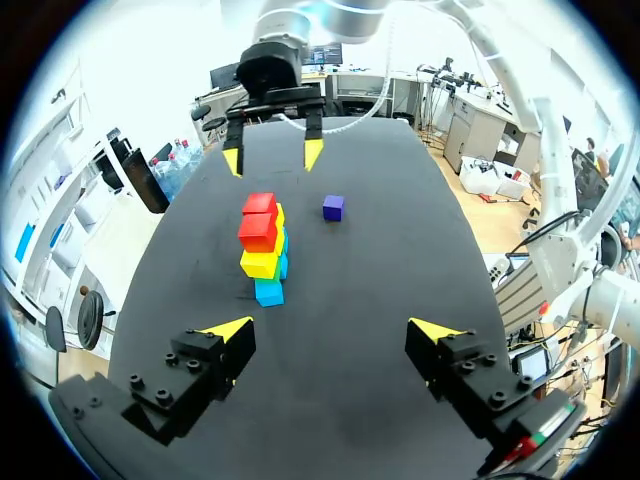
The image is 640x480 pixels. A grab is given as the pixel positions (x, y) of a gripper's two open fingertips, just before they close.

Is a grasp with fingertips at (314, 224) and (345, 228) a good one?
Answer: No

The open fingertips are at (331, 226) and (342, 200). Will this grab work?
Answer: Yes

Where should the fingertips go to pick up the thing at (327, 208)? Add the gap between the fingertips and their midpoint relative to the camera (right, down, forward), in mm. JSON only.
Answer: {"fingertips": [[319, 209], [349, 214]], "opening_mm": 52, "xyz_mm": [8, -56, 360]}

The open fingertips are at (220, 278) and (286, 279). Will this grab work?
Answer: No

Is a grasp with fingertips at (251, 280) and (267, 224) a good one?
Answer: No

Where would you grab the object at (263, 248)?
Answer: [[233, 231], [293, 254]]

